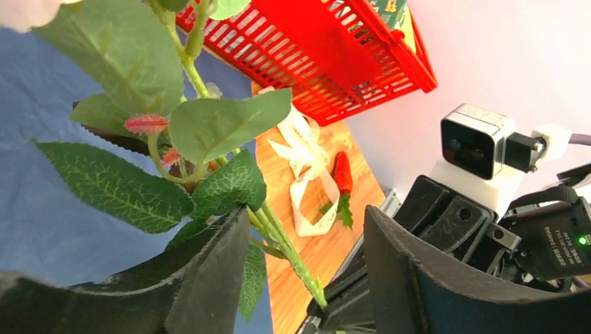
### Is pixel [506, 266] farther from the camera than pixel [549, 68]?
No.

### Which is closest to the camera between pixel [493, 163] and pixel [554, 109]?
Pixel [493, 163].

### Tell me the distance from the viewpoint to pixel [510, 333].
0.047 metres.

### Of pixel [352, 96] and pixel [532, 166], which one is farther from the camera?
Pixel [352, 96].

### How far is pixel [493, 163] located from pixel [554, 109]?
0.603 metres.

